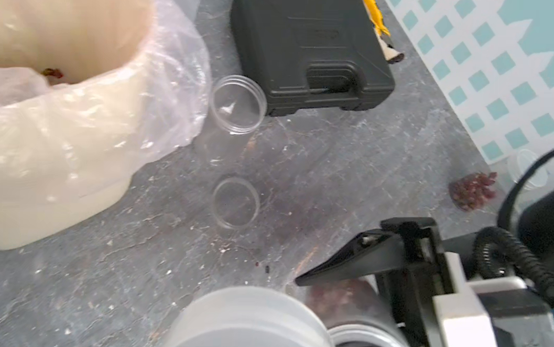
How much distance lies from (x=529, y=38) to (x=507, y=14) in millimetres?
53

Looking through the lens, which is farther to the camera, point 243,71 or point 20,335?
point 243,71

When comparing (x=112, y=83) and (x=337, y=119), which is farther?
(x=337, y=119)

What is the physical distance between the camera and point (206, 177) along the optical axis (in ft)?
1.543

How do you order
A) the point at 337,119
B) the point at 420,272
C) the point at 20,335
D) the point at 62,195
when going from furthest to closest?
1. the point at 337,119
2. the point at 20,335
3. the point at 420,272
4. the point at 62,195

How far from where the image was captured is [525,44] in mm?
635

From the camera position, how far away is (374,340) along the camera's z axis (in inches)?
5.81

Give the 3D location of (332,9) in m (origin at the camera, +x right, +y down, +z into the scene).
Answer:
(0.086, -0.249, 0.589)

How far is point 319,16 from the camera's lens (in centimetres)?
57.1

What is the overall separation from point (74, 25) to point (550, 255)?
425mm

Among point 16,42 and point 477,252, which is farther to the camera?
point 16,42

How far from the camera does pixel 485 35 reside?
2.235ft

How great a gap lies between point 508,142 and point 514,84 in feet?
0.330

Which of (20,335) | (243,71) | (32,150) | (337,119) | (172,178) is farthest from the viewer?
(337,119)

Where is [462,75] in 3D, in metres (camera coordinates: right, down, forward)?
(0.358, -0.178, 0.735)

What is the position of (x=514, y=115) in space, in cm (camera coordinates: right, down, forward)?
(42.2, -9.7, 68.2)

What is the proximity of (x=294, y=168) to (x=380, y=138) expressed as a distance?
0.583 feet

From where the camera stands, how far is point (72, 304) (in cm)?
35.7

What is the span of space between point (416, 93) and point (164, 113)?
1.935 feet

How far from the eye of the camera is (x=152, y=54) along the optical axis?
0.198 metres

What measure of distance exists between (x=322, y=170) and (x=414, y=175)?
176 millimetres

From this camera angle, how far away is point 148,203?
42.7 cm

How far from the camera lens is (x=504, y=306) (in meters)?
0.180
